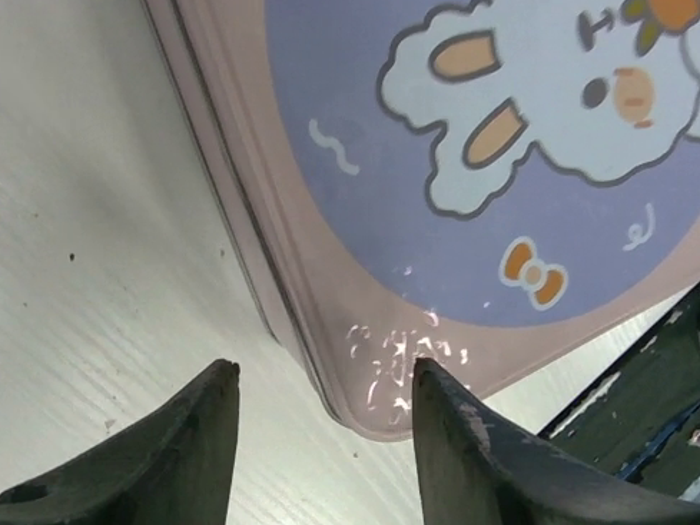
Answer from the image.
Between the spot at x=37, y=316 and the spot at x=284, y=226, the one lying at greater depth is the spot at x=37, y=316.
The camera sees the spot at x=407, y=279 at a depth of 162 millimetres.
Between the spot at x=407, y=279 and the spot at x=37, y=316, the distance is 115 millimetres.
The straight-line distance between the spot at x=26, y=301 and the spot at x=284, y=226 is 95 millimetres.
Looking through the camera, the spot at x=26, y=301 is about 184 millimetres away.
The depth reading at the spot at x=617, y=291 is 194 millimetres.
